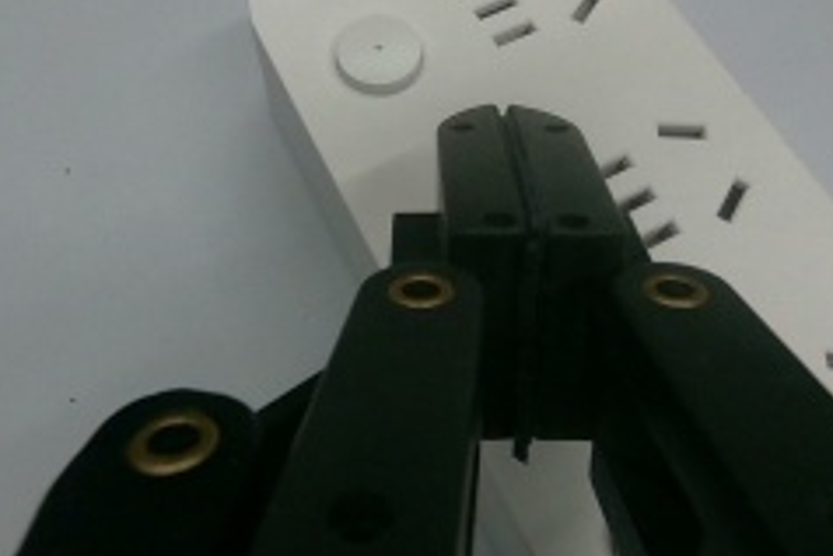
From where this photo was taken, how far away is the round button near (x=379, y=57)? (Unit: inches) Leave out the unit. 4.9
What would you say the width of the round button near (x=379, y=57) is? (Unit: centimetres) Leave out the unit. 1.4
